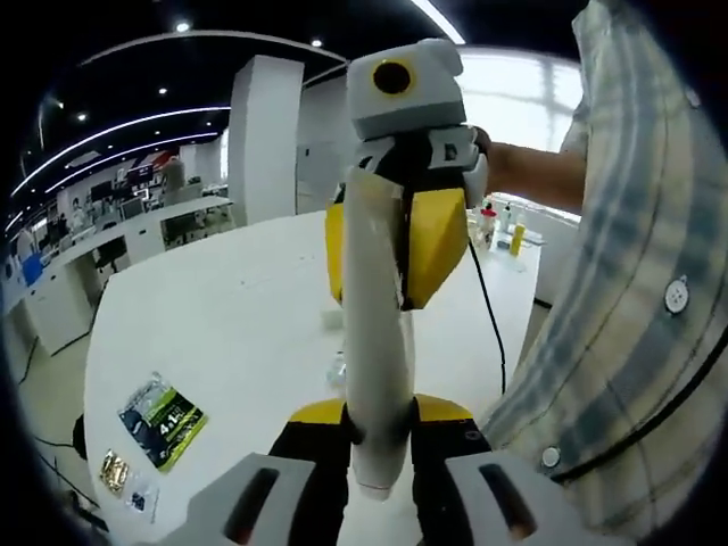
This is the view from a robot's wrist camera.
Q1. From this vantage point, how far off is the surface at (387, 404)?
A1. 80 mm

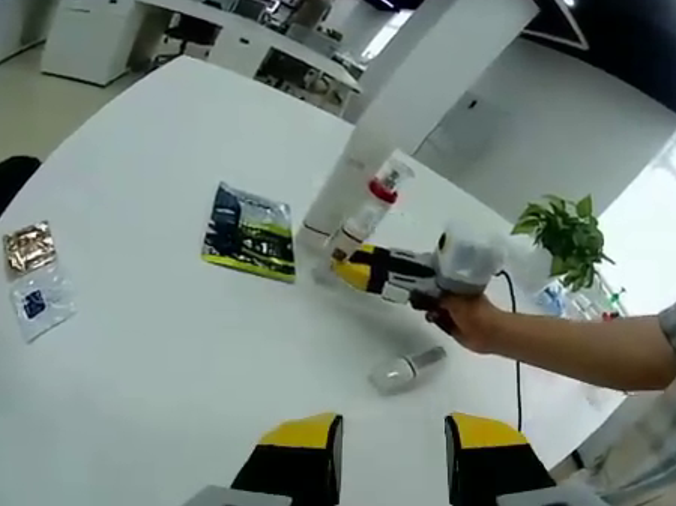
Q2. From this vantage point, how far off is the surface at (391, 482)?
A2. 241 mm

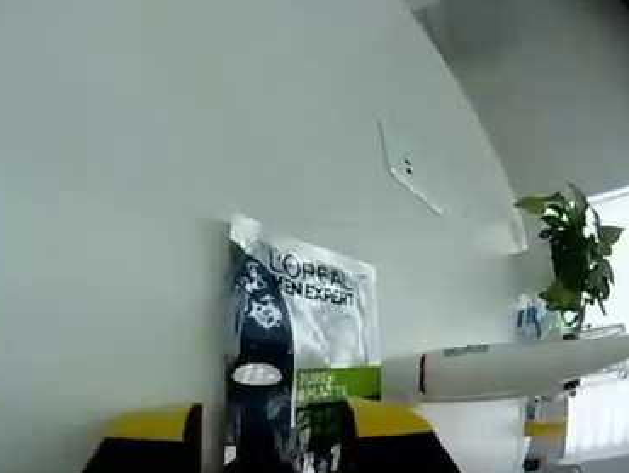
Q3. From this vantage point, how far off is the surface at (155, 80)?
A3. 134 mm

